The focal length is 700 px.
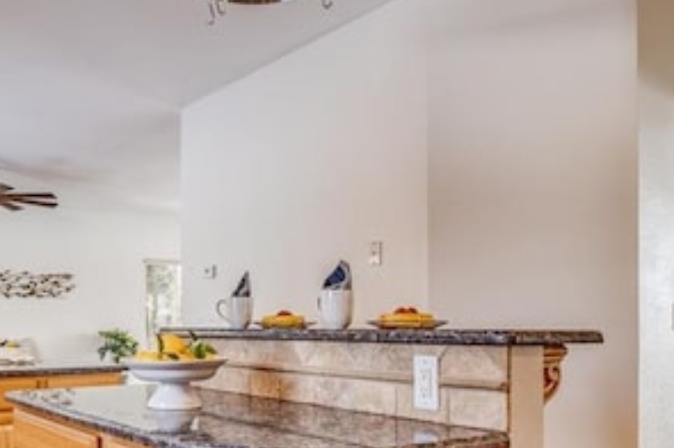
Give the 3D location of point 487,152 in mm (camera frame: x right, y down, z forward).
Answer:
(674, -315, 3601)

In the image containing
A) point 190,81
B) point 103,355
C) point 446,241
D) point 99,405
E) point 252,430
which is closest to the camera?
point 252,430

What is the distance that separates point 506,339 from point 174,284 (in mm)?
8184

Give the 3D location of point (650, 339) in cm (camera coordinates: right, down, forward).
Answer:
(137, 54, 345)

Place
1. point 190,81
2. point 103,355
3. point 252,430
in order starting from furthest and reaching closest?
point 103,355, point 190,81, point 252,430

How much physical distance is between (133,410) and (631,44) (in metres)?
2.82

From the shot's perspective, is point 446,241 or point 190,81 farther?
point 190,81

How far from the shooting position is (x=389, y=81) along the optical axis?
3805mm

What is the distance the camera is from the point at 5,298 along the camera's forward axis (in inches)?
296

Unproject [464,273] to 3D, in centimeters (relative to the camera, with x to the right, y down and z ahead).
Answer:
(58, 25, 352)

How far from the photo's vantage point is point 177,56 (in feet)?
13.7

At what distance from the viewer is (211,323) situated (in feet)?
15.5

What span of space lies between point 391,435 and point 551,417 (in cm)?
210

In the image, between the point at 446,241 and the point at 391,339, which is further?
the point at 446,241

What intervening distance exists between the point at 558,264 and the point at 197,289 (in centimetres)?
246

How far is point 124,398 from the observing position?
2204 millimetres

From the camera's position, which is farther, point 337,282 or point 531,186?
point 531,186

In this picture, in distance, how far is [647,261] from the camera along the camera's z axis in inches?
137

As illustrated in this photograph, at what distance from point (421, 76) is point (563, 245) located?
1045 millimetres

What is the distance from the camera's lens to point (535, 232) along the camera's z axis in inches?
139

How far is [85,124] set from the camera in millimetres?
5370

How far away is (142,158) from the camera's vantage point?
649cm

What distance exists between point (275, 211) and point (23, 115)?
2.18m
